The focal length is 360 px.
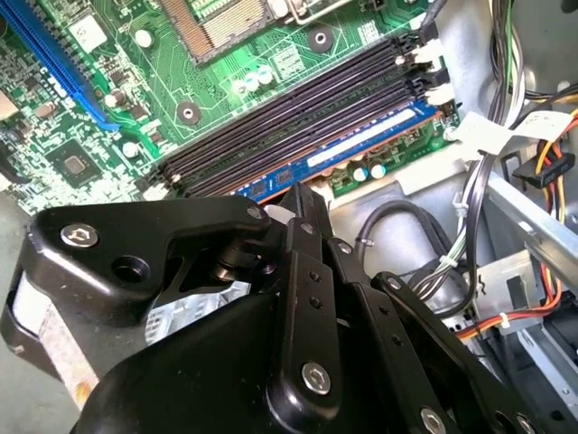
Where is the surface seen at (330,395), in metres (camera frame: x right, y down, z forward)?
(0.007, 0.031, 0.062)

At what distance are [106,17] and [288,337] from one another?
167 millimetres

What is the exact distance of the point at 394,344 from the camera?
3.20 inches

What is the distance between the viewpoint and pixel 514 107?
170 mm

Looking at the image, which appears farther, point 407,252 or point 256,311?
point 407,252

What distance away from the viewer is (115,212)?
7.9cm

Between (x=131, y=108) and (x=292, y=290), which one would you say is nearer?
(x=292, y=290)

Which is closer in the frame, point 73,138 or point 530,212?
point 530,212

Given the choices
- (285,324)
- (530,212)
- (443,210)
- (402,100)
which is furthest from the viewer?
(443,210)

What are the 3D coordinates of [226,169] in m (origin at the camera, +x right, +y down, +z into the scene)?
(-0.033, -0.025, 0.193)

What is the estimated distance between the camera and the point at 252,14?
0.159m

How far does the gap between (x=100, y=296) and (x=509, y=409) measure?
3.58 inches

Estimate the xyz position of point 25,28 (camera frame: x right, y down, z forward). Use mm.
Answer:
(-113, -81, 153)

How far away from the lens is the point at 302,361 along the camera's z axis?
6.5 cm

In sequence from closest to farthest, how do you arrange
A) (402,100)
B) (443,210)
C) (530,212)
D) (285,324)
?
(285,324) → (530,212) → (402,100) → (443,210)

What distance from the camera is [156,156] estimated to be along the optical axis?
0.635 ft

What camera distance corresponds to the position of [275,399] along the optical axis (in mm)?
61

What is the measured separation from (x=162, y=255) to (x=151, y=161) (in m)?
0.134

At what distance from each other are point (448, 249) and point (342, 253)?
136 millimetres

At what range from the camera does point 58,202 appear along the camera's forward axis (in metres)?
0.206

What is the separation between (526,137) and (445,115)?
0.054 m

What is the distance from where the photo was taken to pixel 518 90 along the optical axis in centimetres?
17.0

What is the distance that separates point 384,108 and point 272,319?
13.4 cm
